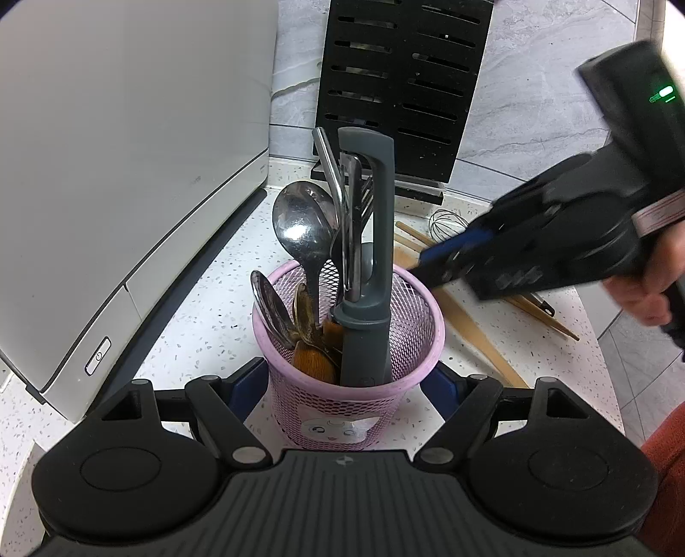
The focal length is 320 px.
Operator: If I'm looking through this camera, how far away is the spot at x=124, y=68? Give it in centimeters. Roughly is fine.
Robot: approx. 12 cm
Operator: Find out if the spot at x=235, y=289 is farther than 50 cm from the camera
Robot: no
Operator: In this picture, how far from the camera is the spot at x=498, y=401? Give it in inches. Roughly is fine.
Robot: approx. 3 in
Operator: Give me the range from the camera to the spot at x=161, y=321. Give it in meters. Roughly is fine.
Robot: approx. 0.24 m
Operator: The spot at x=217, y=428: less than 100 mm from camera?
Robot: yes
